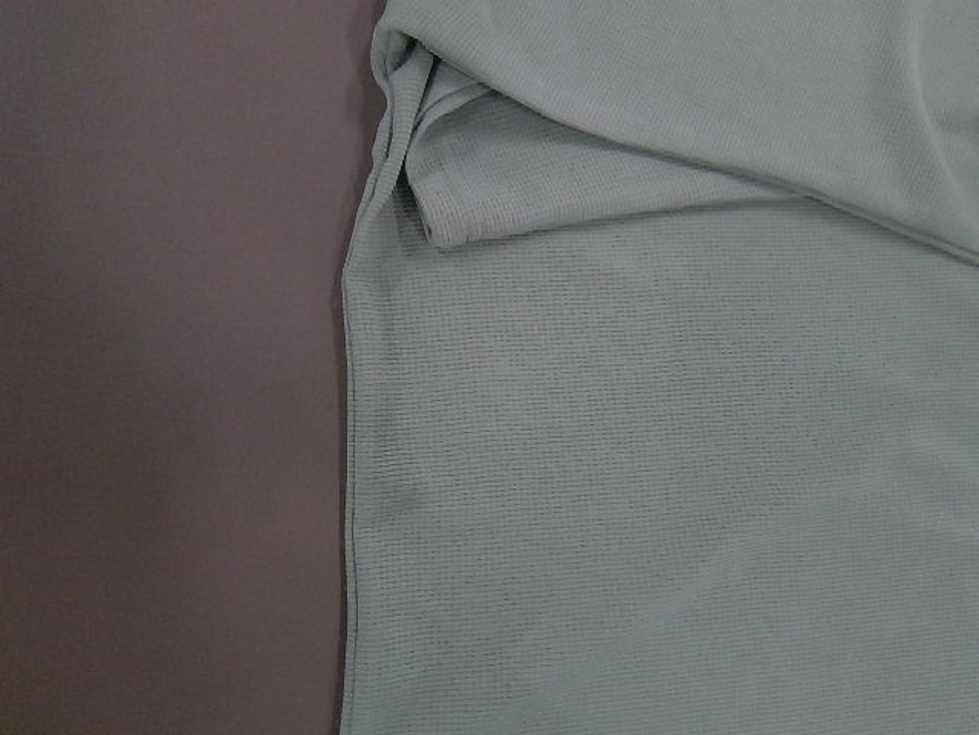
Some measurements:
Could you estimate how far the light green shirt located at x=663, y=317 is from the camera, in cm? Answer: 28.9 cm.
